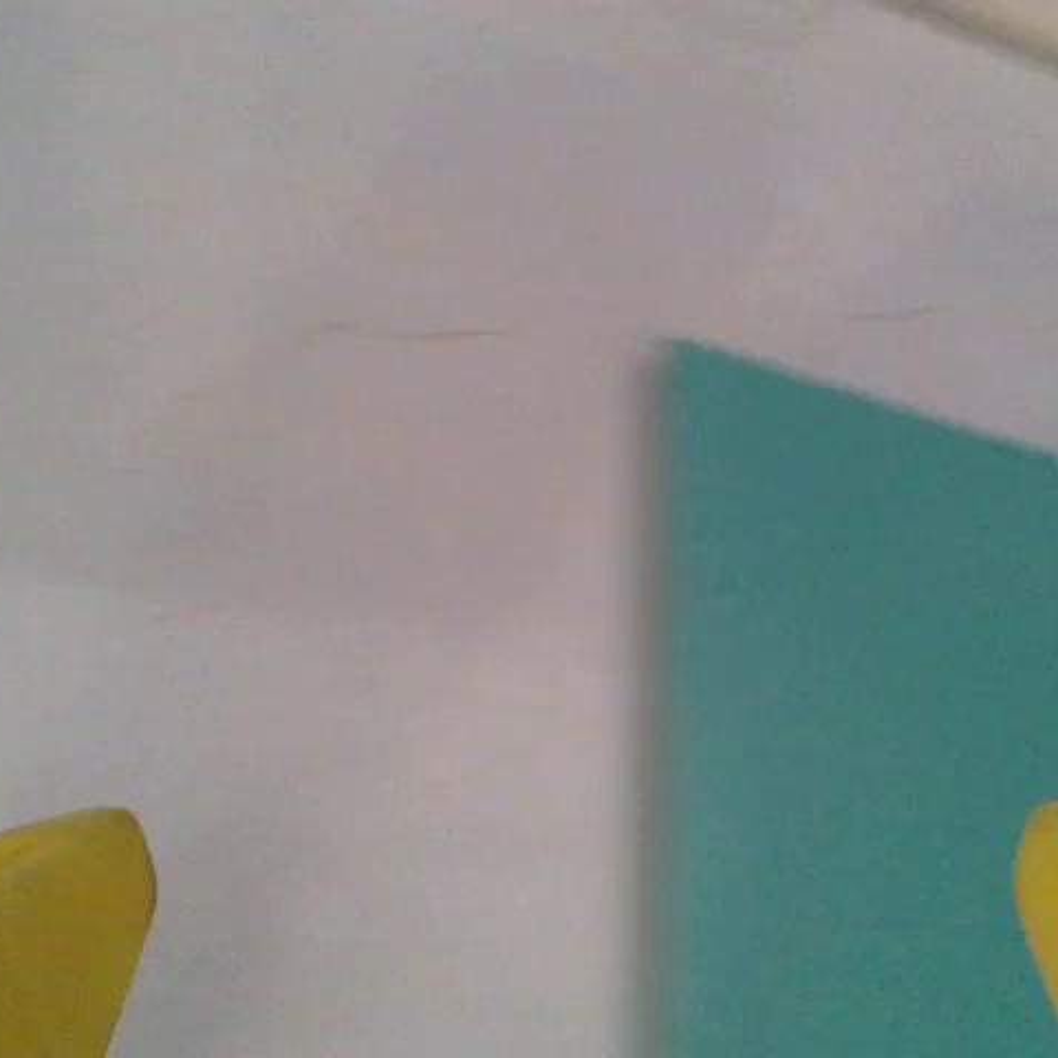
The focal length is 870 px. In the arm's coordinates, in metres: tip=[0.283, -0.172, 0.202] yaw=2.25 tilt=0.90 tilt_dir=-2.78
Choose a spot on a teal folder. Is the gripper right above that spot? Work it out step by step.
Teal folder: pixel (887, 655)
Going straight down, the gripper lands at: (351, 873)
Offset right in the picture ≈ 0.205 m
Offset up in the picture ≈ 0.082 m
Picture right, in the arm's axes = (cos(yaw), sin(yaw)) = (cos(2.25), sin(2.25)) = (-0.628, 0.778)
Picture up, in the arm's axes = (-sin(yaw), cos(yaw)) = (-0.778, -0.628)
Move = offset right × picture right + offset up × picture up = 0.205 × (-0.628, 0.778) + 0.082 × (-0.778, -0.628) = (-0.193, 0.108) m
Goal = tip + move = (0.283, -0.172) + (-0.193, 0.108) = (0.090, -0.064) m
Distance to move = √((-0.193)² + 0.108²) = 0.221 m
Lined up (within 0.02 m)? 0.221 ≥ 0.02, so no
